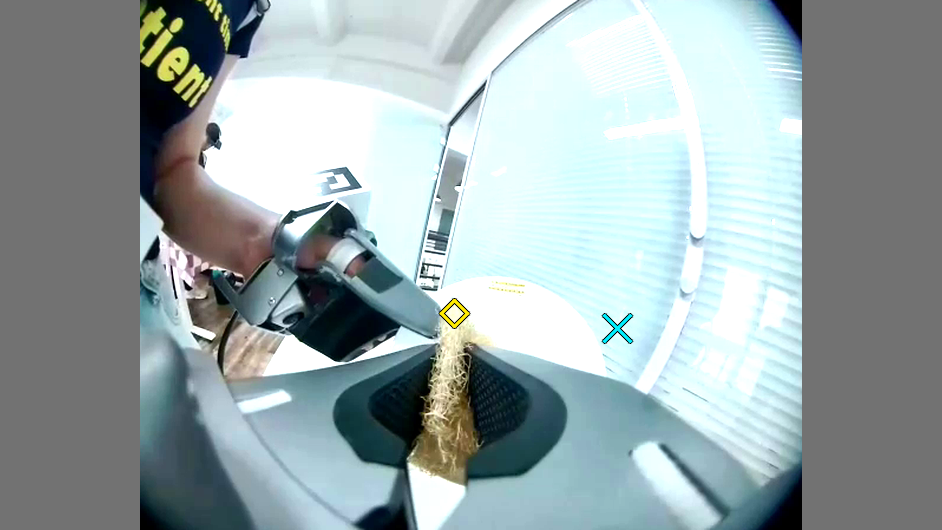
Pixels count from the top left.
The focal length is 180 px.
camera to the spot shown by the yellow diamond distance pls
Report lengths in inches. 4.1 inches
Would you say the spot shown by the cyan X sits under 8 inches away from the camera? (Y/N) N
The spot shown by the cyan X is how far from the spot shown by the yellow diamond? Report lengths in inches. 16.3 inches
